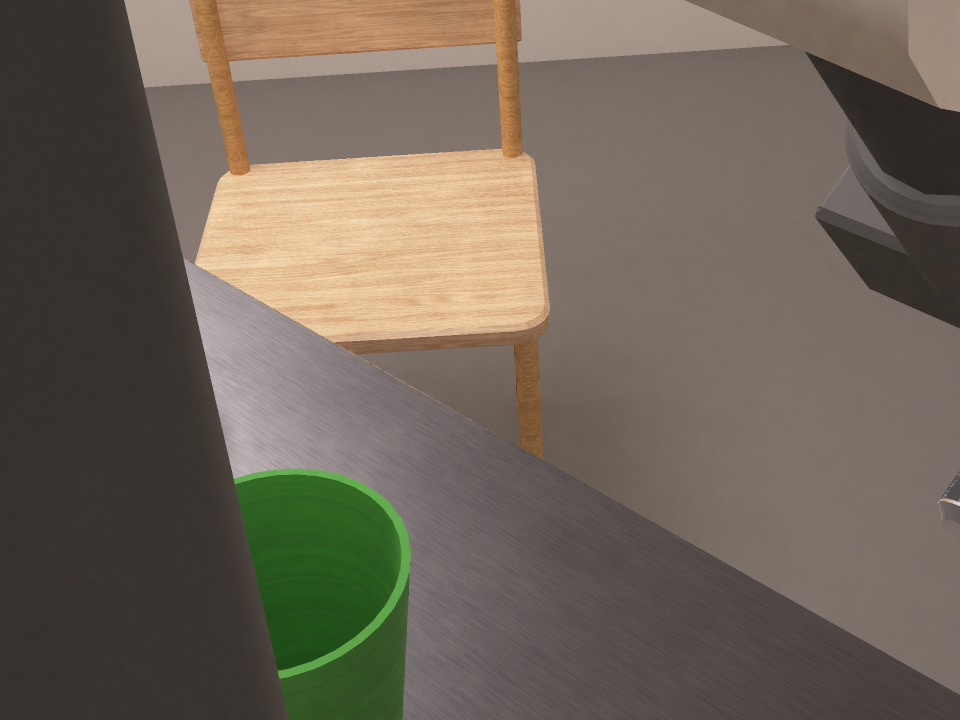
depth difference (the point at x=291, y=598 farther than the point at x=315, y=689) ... 0.09 m
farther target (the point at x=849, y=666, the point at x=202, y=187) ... the point at x=202, y=187
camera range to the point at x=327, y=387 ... 0.64 m
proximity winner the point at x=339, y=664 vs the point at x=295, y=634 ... the point at x=339, y=664
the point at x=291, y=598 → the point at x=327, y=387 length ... 0.19 m
